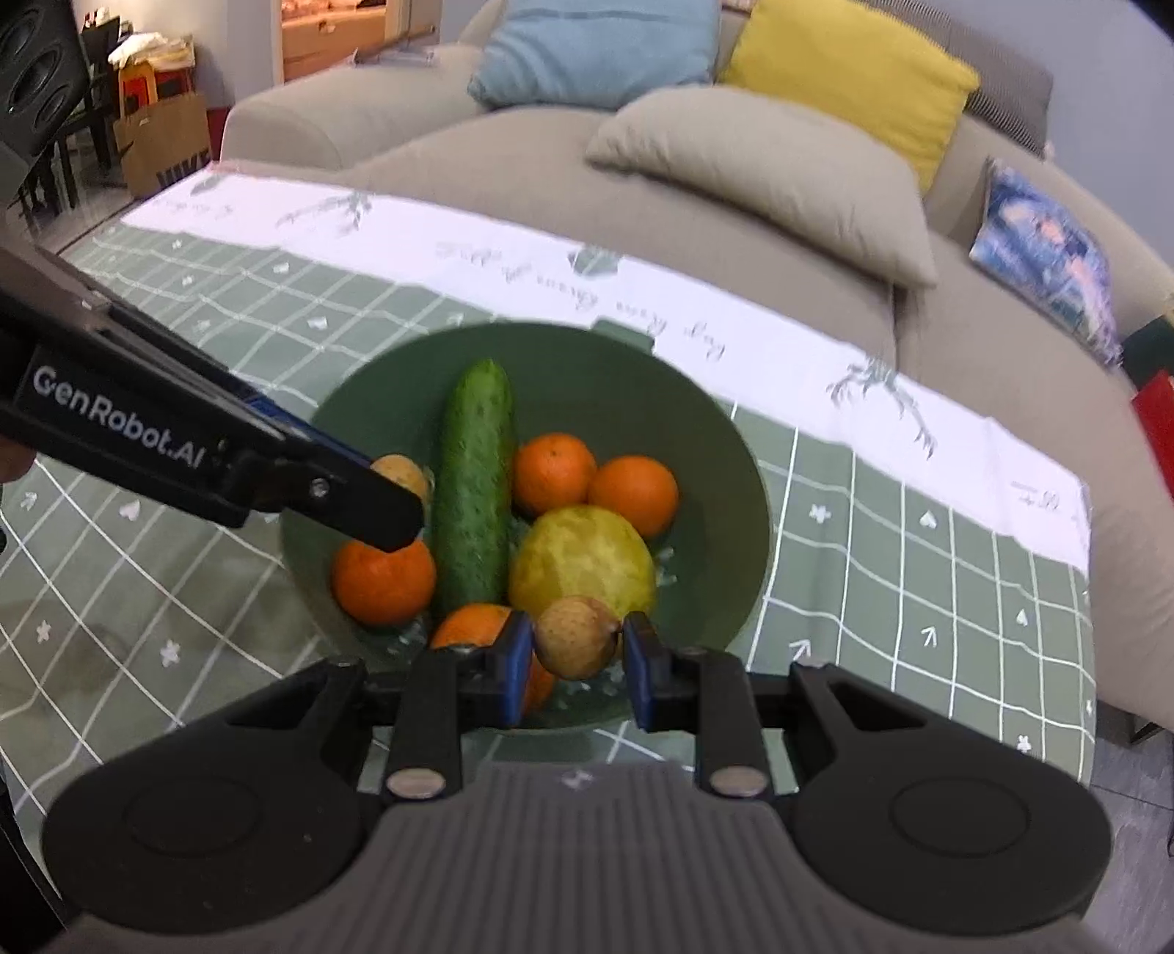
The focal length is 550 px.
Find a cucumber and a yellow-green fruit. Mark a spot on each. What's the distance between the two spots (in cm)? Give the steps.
Cucumber: at (475, 475), depth ≈ 23.9 cm
Yellow-green fruit: at (580, 551), depth ≈ 21.3 cm
Offset across the image ≈ 5.6 cm
Depth offset = 23.9 - 21.3 = 2.6 cm
Distance = √(offset across the image² + depth offset²) = √(5.6² + 2.6²) = 6.2 cm
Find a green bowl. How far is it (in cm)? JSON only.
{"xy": [596, 385], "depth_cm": 27.7}
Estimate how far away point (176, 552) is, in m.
0.244
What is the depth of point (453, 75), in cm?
77.6
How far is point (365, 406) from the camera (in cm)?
23.8
